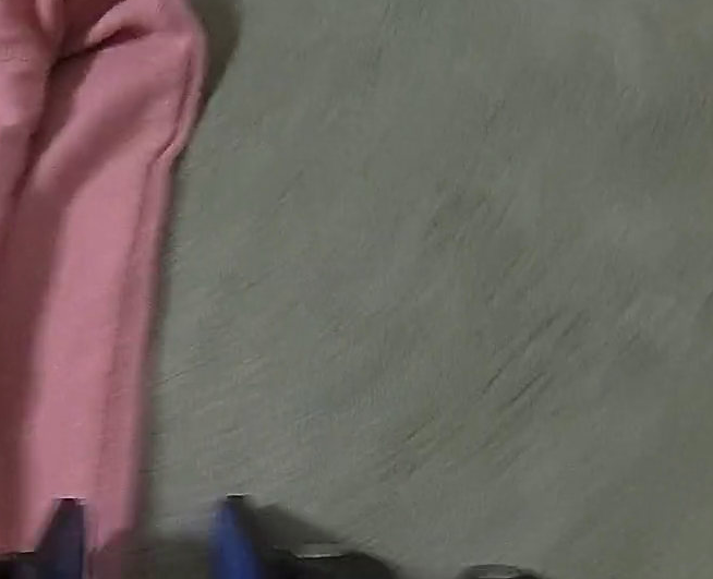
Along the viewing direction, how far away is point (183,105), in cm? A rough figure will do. 22 cm.
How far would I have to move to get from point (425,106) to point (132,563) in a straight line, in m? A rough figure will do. 0.12 m.
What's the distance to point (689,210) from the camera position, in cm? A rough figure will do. 15 cm.
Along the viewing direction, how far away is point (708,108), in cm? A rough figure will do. 16 cm.
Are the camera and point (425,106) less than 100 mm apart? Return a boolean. False
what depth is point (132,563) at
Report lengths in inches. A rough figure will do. 5 in.
